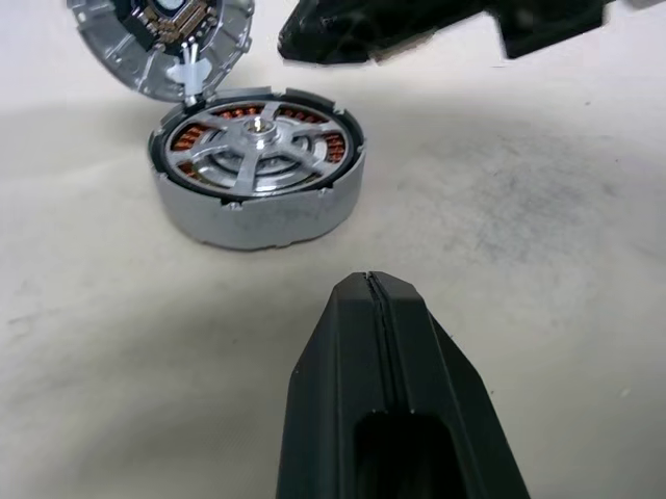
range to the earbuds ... no earbuds visible
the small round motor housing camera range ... 17.0 centimeters
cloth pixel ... cloth not visible
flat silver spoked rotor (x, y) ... (258, 150)
